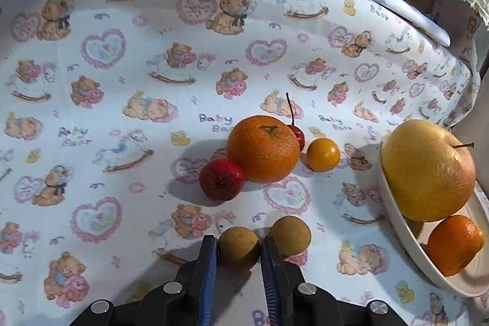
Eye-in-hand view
1. What does the orange seen at column 262, row 144 measure across (mm)?
Roughly 48 mm
2. Between the bear-print cloth seen at column 73, row 128 and the orange seen at column 262, row 144, which is further from where the shot was taken?
The bear-print cloth
